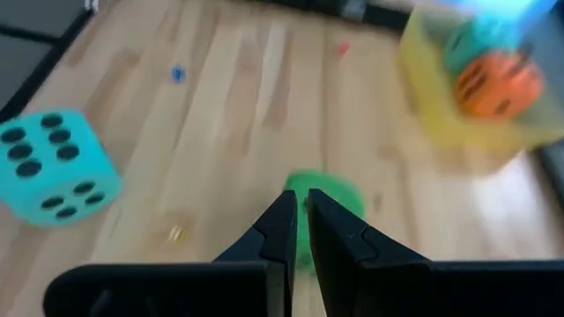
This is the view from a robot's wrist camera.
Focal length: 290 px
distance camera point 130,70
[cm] It's about 40.0 cm away.
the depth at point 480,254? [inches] Depth: 13.8 in.
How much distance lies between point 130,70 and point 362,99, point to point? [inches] 13.6 in
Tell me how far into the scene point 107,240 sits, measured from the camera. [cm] Close to 28.4 cm.
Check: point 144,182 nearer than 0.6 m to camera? yes
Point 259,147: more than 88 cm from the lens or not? no
